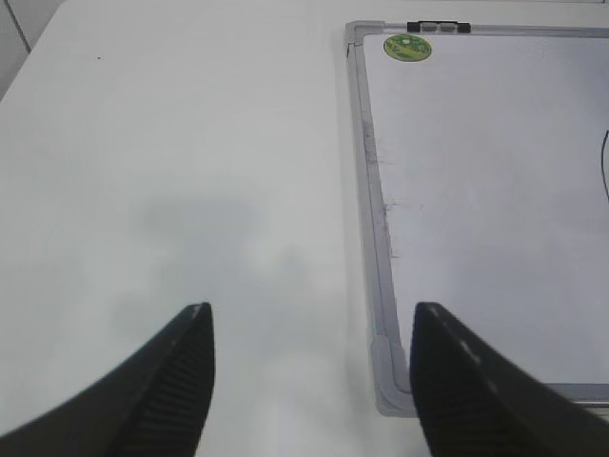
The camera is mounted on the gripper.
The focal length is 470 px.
the bare white tabletop at [171, 143] range from camera (centimeters) = 44.8
the point at [468, 70] ↔ the bare white tabletop at [171, 143] distance (centimeters) = 32.2
range to the green sticker at [408, 47] (centimeters) = 53.4
the point at [346, 199] depth value (centimeters) = 40.8
